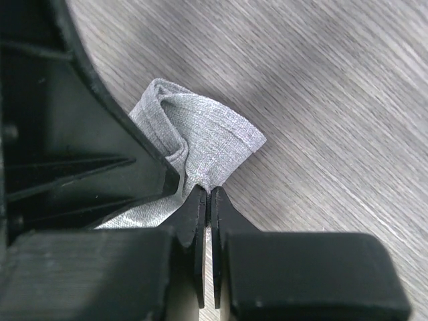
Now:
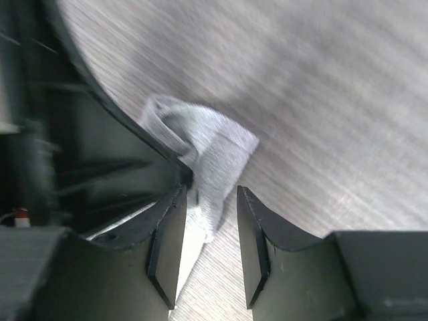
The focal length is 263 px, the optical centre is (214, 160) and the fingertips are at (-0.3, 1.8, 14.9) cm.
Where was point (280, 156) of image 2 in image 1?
[296, 161]
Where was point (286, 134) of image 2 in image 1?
[304, 138]
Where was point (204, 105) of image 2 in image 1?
[212, 97]
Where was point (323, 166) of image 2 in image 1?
[338, 174]
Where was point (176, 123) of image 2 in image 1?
[177, 114]
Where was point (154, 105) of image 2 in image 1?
[157, 91]
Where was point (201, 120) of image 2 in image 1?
[205, 112]
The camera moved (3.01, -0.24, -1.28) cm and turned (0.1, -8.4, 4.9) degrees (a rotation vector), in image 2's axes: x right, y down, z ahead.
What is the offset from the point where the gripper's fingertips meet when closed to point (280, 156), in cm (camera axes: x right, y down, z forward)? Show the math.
Same point in image 1: (296, 161)
Lens distortion: small
Corrected for the turn = (296, 161) rotated by (-0.1, 8.4, -4.9) degrees = (340, 152)
Parallax in x = 340 − 280 = 60 px
Pixels from centre = 340 − 214 = 126 px
Depth = (focal length × move right − pixels from centre × move ahead) / parallax = (263 × 3.01 − 126 × (-1.28)) / 60 = (791.63 − (-161.28)) / 60 = 952.91 / 60 = 15.9 cm
Right of the camera = (x − centre x) × depth / focal length = (280 − 214) × 15.9 / 263 = 4.0 cm
Down from the camera = (y − centre y) × depth / focal length = (156 − 160) × 15.9 / 263 = -0.2 cm
Offset = (right, down, depth) − fingertips = (4.0, -0.2, 15.9) − (-0.3, 1.8, 14.9) = (4.3, -2.0, 1.0) cm
Between the fingers? no
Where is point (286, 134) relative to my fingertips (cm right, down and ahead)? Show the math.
Same point in image 1: (304, 138)
Lens distortion: small
Corrected for the turn = (304, 138) rotated by (-0.1, 8.4, -4.9) degrees = (347, 127)
Parallax in x = 347 − 286 = 61 px
Pixels from centre = 347 − 214 = 133 px
Depth = (focal length × move right − pixels from centre × move ahead) / parallax = (263 × 3.01 − 133 × (-1.28)) / 61 = (791.63 − (-170.24)) / 61 = 961.87 / 61 = 15.8 cm
Right of the camera = (x − centre x) × depth / focal length = (286 − 214) × 15.8 / 263 = 4.3 cm
Down from the camera = (y − centre y) × depth / focal length = (134 − 160) × 15.8 / 263 = -1.6 cm
Offset = (right, down, depth) − fingertips = (4.3, -1.6, 15.8) − (-0.3, 1.8, 14.9) = (4.6, -3.4, 0.9) cm
Between the fingers? no
